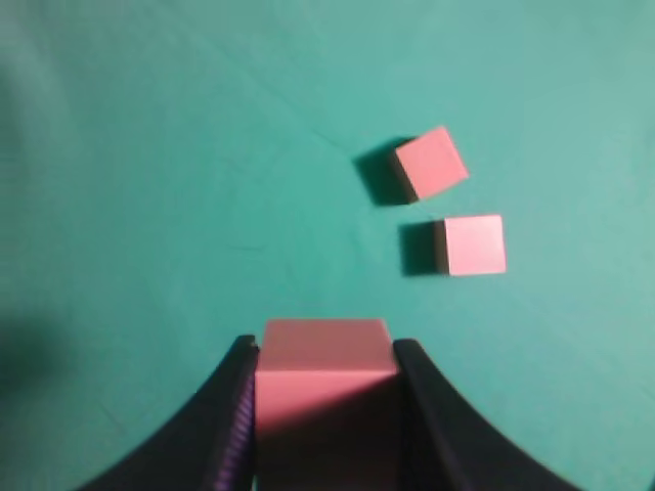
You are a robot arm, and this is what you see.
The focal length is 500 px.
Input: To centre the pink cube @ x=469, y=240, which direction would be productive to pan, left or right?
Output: right
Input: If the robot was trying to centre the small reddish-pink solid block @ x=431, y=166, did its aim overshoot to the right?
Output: no
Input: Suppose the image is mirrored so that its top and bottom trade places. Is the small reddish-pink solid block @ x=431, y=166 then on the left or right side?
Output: right
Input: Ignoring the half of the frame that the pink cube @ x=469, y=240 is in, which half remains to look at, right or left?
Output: left
